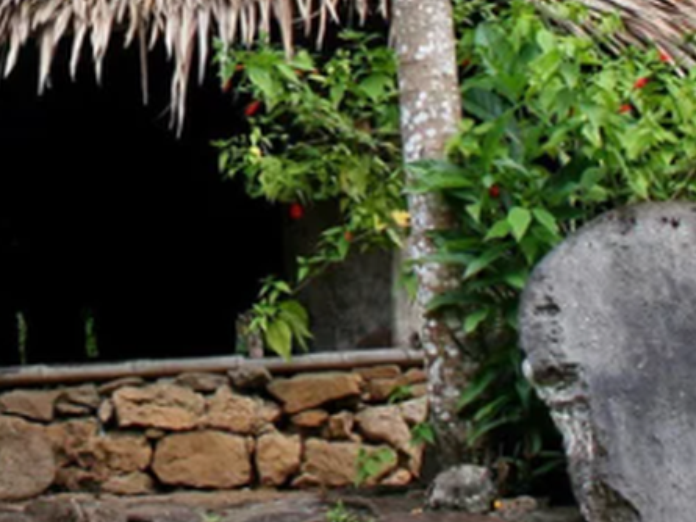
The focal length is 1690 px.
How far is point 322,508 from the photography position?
15.0 feet

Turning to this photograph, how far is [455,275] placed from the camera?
4839 mm

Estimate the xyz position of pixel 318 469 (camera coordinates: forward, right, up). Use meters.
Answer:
(6.58, -0.12, -0.80)

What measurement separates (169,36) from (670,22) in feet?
6.34

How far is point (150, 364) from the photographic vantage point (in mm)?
6552

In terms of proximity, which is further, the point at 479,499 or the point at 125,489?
the point at 125,489

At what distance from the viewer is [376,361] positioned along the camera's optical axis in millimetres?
6608

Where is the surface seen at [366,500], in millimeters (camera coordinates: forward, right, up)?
(4717, 49, -659)

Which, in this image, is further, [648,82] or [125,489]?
[125,489]

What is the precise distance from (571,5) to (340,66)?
77cm

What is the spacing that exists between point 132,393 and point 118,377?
9 cm

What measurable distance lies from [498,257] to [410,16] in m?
0.77

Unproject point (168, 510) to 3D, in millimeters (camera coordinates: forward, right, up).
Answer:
(4588, -487, -673)

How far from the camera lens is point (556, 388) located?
428 cm

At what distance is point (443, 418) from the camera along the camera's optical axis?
4.78 metres

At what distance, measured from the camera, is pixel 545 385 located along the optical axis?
4288mm

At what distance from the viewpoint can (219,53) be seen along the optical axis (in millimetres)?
5395

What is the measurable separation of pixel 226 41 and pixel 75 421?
1825 mm

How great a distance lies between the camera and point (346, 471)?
659 cm

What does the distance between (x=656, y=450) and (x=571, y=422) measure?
0.21m
